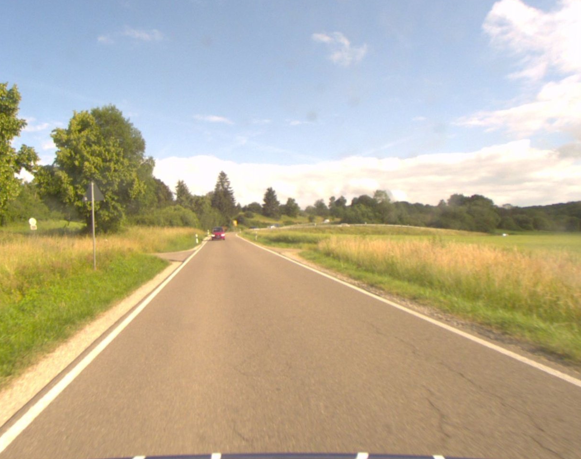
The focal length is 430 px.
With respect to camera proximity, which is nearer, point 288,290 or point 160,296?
point 160,296

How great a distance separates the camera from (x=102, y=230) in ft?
138

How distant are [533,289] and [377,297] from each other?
3251 millimetres

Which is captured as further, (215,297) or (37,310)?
(215,297)

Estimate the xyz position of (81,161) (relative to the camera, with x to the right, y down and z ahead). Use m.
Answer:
(-17.89, -5.78, 34.29)

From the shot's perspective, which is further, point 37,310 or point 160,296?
point 160,296

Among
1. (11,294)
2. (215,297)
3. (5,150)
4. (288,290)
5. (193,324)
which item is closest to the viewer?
(193,324)

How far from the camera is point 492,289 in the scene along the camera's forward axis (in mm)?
10239

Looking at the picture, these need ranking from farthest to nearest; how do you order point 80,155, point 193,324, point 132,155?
point 132,155, point 80,155, point 193,324

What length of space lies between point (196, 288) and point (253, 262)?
821cm

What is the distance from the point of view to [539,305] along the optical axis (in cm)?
904

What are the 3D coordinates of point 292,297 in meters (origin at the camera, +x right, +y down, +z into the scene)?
(-0.06, 1.61, 10.36)

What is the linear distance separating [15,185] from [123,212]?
62.6ft

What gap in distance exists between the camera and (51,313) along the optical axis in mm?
8210

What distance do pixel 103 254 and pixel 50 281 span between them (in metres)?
4.78

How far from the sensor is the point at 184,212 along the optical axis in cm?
6921

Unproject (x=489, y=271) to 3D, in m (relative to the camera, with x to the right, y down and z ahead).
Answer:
(4.76, 1.06, 11.77)

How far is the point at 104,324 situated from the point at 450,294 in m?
7.87

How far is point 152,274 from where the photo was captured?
15.3 m

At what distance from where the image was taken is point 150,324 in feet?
24.7

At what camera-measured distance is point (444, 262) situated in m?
12.0

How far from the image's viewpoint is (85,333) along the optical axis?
269 inches

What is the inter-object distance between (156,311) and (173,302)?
3.91ft
